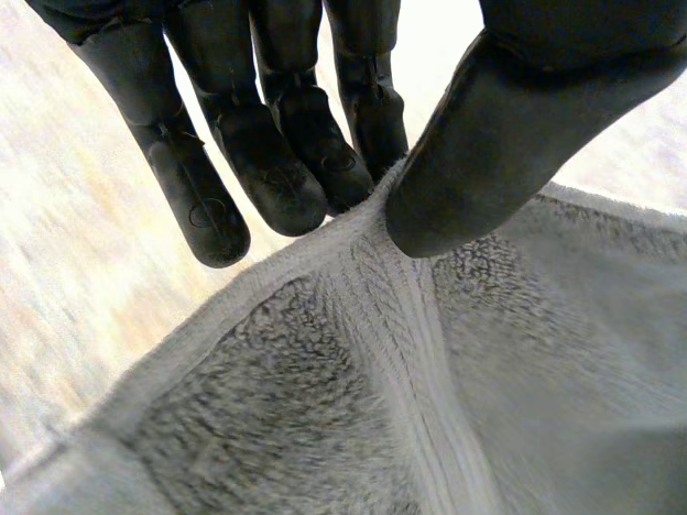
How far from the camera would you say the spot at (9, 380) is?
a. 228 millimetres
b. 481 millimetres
b. 481 millimetres
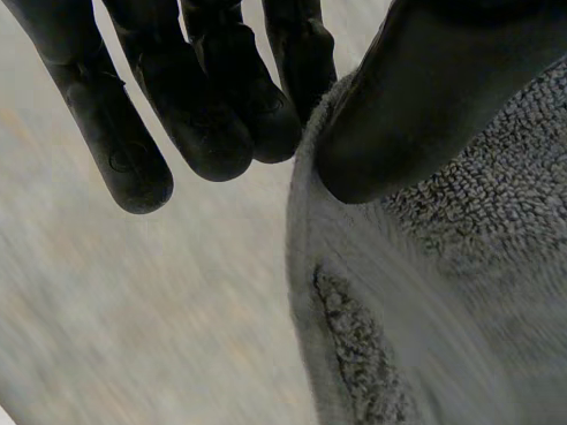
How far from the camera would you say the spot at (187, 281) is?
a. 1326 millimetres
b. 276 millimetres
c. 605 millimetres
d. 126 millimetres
c. 605 millimetres
